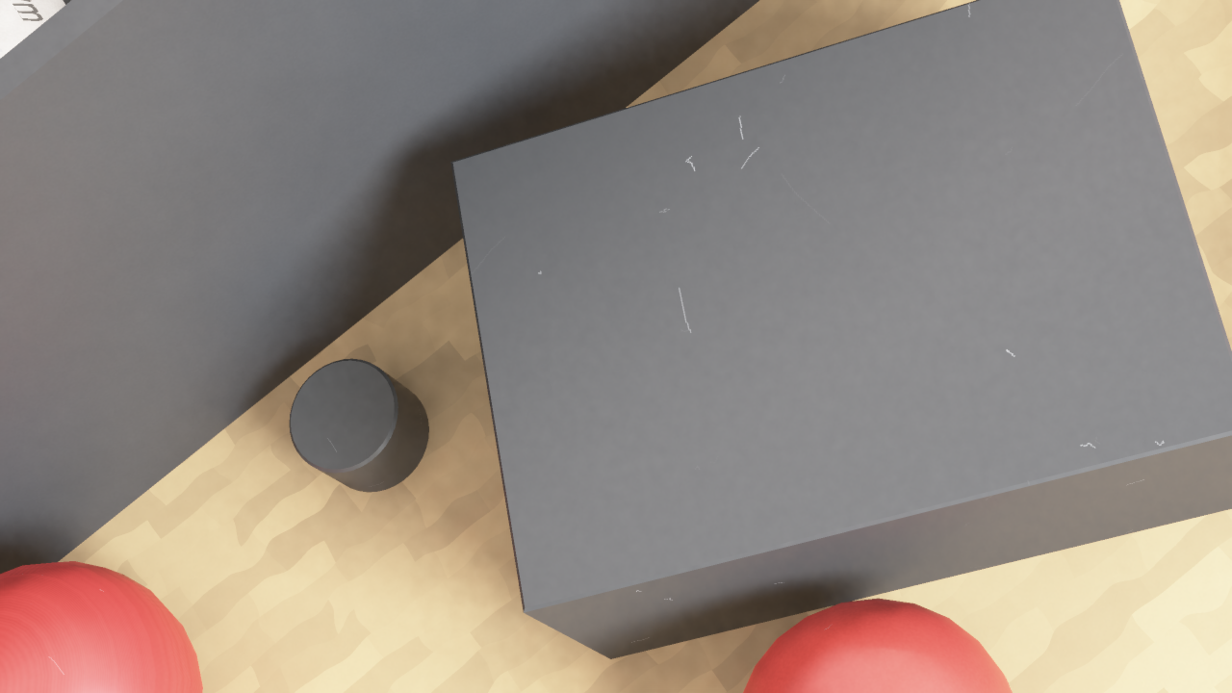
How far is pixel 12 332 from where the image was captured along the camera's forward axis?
472 mm

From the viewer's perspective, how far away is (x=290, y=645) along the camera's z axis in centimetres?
53.7

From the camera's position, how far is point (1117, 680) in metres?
0.468

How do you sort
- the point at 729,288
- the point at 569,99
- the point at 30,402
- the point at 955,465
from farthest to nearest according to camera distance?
the point at 569,99 > the point at 30,402 > the point at 729,288 > the point at 955,465

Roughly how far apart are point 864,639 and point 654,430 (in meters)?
0.069

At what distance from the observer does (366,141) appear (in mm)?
497

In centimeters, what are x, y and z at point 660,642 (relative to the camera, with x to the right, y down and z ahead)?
(1.2, 7.8, 49.8)

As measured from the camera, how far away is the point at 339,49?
1.517 feet

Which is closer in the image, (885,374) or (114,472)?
(885,374)

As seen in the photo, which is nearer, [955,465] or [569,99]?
[955,465]

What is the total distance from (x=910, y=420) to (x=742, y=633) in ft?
0.321

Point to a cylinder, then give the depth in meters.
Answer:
(359, 425), 0.524 meters

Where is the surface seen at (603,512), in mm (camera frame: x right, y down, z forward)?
(-3, 39, 444)

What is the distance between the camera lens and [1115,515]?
45.6cm

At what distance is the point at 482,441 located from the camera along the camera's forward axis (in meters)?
0.539

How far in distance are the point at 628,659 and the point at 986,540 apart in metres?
0.106

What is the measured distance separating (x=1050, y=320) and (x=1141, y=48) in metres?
0.127

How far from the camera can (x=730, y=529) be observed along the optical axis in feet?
1.422
